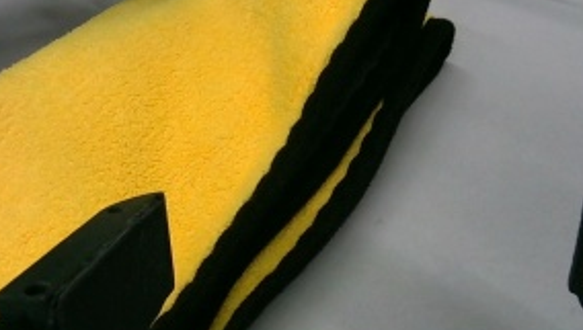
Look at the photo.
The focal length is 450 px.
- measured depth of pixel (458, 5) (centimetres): 19.9
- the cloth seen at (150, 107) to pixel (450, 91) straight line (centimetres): 11.4
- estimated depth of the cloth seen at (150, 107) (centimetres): 16.9
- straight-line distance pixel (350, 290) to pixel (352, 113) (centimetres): 5.9
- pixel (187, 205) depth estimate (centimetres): 14.3
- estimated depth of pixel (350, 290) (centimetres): 13.5
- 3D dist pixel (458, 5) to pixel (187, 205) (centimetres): 15.0
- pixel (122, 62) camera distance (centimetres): 18.1
